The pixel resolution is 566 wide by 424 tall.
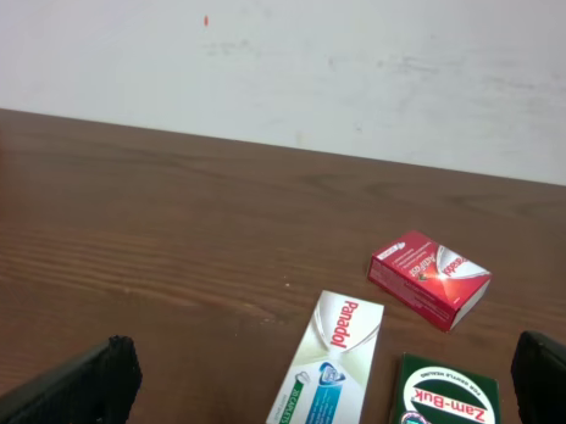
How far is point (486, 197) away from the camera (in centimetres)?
52.2

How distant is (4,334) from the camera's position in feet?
0.979

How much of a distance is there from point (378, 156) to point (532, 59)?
240mm

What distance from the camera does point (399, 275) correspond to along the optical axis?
0.335m

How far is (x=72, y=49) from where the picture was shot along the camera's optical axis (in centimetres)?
59.1

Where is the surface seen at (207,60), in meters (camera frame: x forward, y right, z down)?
(0.566, -0.104, -0.213)

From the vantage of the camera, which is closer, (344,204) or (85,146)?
(344,204)

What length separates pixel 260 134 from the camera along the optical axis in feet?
2.012

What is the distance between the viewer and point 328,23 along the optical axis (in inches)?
20.23

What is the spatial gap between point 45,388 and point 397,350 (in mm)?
272

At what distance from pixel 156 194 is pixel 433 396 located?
36.4 cm

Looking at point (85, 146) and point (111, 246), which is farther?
point (85, 146)

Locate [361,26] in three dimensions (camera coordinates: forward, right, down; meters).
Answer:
(0.509, 0.103, -0.242)

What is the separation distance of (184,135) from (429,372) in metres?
0.499

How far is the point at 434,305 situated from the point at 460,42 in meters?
0.366

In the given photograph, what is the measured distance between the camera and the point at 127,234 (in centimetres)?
40.6

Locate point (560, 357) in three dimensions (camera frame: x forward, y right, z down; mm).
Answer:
(71, 54, 28)

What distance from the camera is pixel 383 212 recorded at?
47.3 cm

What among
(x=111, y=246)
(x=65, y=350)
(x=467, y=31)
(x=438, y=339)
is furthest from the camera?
(x=467, y=31)

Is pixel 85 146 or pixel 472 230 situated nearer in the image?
pixel 472 230

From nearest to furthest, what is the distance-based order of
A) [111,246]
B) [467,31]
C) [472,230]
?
[111,246]
[472,230]
[467,31]

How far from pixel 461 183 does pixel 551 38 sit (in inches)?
8.46

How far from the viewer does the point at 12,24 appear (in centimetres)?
58.7
